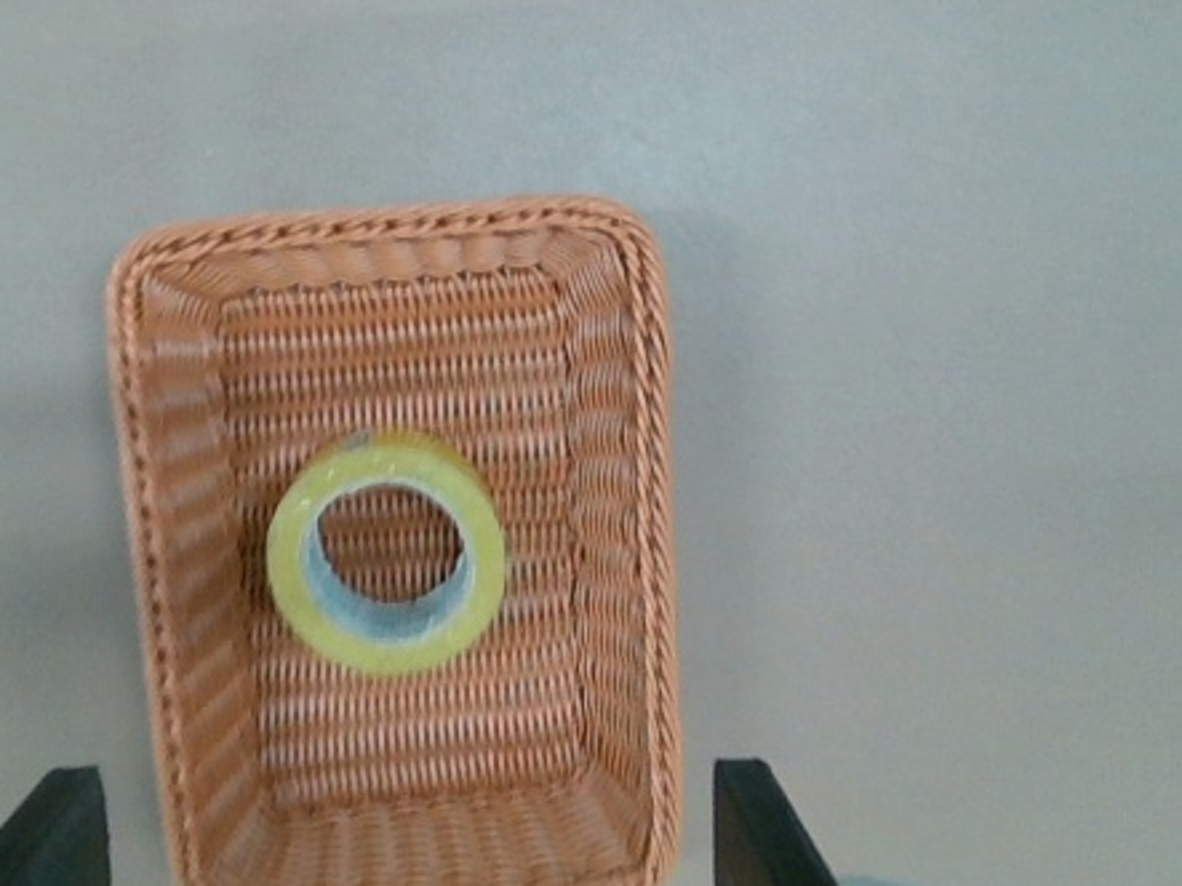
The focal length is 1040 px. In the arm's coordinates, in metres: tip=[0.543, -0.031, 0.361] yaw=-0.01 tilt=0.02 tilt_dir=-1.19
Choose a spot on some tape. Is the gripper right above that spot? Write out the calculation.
Tape: pixel (385, 639)
Going straight down, the gripper lands at: (444, 427)
Gap right in the image ≈ -0.029 m
Gap up in the image ≈ -0.095 m
Image right, in the arm's axes = (cos(yaw), sin(yaw)) = (cos(-0.01), sin(-0.01)) = (1.000, -0.010)
Image up, in the arm's axes = (-sin(yaw), cos(yaw)) = (0.010, 1.000)
Move = gap right · image right + gap up · image up = -0.029 · (1.000, -0.010) + (-0.095) · (0.010, 1.000) = (-0.030, -0.095) m
New position = tip + move = (0.543, -0.031) + (-0.030, -0.095) = (0.513, -0.126) m
Length of the move = √((-0.030)² + (-0.095)²) = 0.100 m
Lined up (within 0.02 m)? 0.100 ≥ 0.02, so no
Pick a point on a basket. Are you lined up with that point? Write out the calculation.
Basket: pixel (505, 780)
Going straight down, the gripper lands at: (444, 427)
Gap right in the image ≈ 0.029 m
Gap up in the image ≈ -0.191 m
Image right, in the arm's axes = (cos(yaw), sin(yaw)) = (cos(-0.01), sin(-0.01)) = (1.000, -0.010)
Image up, in the arm's axes = (-sin(yaw), cos(yaw)) = (0.010, 1.000)
Move = gap right · image right + gap up · image up = 0.029 · (1.000, -0.010) + (-0.191) · (0.010, 1.000) = (0.027, -0.191) m
New position = tip + move = (0.543, -0.031) + (0.027, -0.191) = (0.570, -0.222) m
Length of the move = √(0.027² + (-0.191)²) = 0.193 m
Lined up (within 0.02 m)? 0.193 ≥ 0.02, so no
